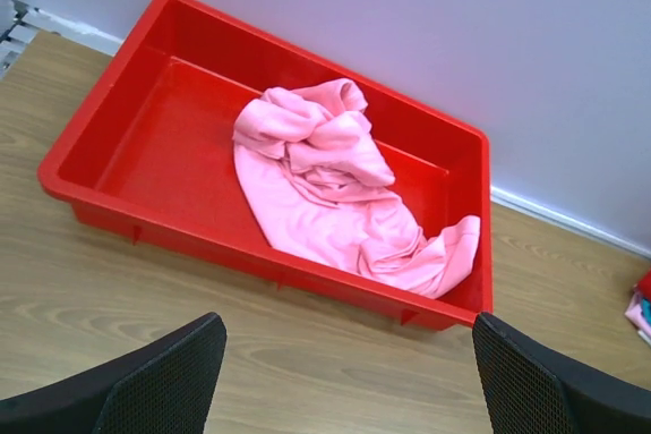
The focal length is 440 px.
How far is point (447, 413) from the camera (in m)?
0.489
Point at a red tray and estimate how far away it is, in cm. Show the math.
Pixel: (142, 160)
Endpoints: (91, 90), (490, 271)
Size in the image = sqrt((490 - 91)^2 + (271 - 90)^2) = 438 px
Real size: about 43.8 cm
Distance from the camera = focal length * real size / size in the image = 440 * 43.8 / 438 = 44.0 cm
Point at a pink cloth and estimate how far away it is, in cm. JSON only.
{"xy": [313, 171], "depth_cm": 51.5}
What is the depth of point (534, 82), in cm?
53.7
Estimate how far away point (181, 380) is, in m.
0.115
